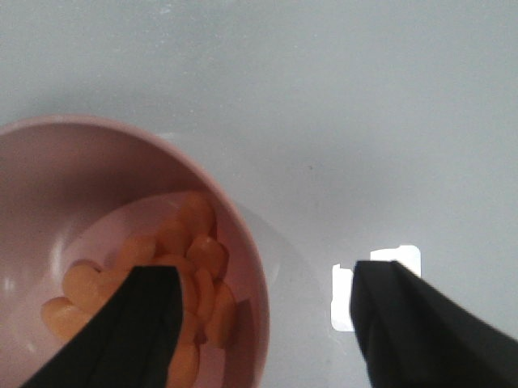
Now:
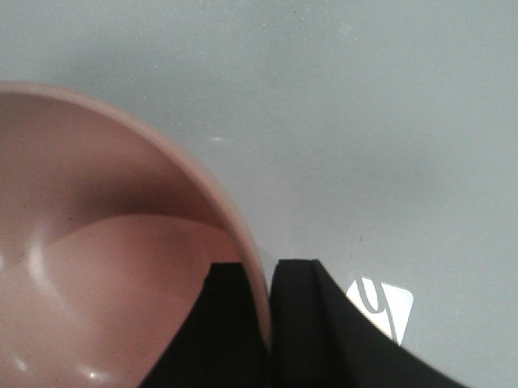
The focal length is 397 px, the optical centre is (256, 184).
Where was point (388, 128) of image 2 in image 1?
[302, 51]
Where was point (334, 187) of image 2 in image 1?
[269, 123]
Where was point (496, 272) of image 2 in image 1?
[443, 158]
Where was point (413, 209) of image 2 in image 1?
[349, 122]
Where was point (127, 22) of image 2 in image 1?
[22, 22]
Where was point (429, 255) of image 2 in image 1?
[376, 161]
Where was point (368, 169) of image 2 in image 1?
[295, 96]
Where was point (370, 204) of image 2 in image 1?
[307, 130]
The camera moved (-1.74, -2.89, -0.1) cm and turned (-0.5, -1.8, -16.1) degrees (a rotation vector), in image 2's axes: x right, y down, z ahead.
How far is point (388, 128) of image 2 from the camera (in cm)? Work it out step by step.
Same point in image 1: (302, 51)
Lens distortion: small
Without the rotation = (302, 51) rotated by (0.5, 1.8, 16.1) degrees = (351, 66)
Disparity in y = 66 − 128 = -62 px
Pixels from centre = 66 − 184 = -118 px
Depth = (focal length × move down − pixels from centre × move ahead) ÷ disparity = (397 × (-2.89) − (-118) × (-0.1)) ÷ (-62) = (-1147.33 − 11.8) ÷ (-62) = -1159.13 ÷ (-62) = 18.7 cm
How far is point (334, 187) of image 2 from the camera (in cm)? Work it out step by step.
Same point in image 1: (269, 123)
Lens distortion: small
Without the rotation = (269, 123) rotated by (0.5, 1.8, 16.1) degrees = (298, 127)
Disparity in y = 127 − 187 = -60 px
Pixels from centre = 127 − 184 = -57 px
Depth = (focal length × move down − pixels from centre × move ahead) ÷ disparity = (397 × (-2.89) − (-57) × (-0.1)) ÷ (-60) = (-1147.33 − 5.7) ÷ (-60) = -1153.03 ÷ (-60) = 19.2 cm
